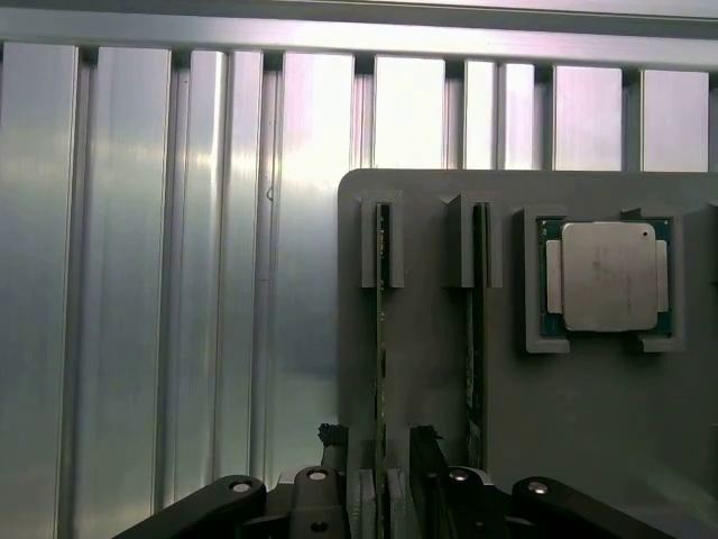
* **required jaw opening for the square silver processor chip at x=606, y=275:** 3.8 centimeters
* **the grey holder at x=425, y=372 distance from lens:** 18.1 centimeters
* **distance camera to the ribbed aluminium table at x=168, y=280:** 18.8 centimeters
